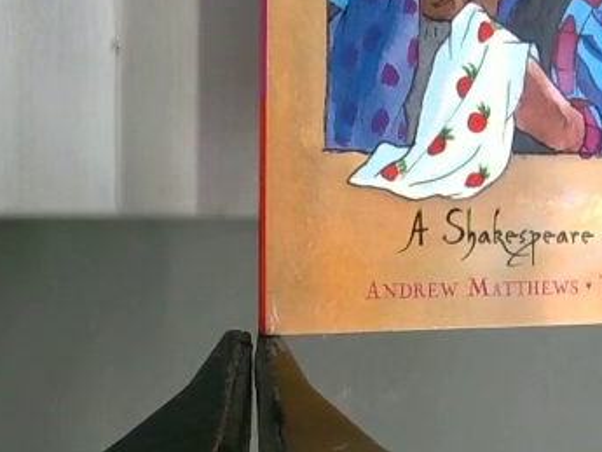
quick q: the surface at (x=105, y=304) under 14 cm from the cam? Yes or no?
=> no
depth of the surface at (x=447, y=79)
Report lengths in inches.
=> approx. 6.6 in
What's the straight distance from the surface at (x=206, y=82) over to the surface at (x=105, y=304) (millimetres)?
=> approx. 86 mm
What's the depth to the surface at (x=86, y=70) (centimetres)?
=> approx. 16.4 cm
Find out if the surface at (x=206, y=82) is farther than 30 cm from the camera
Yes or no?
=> no
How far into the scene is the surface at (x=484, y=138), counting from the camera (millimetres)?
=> approx. 170 mm
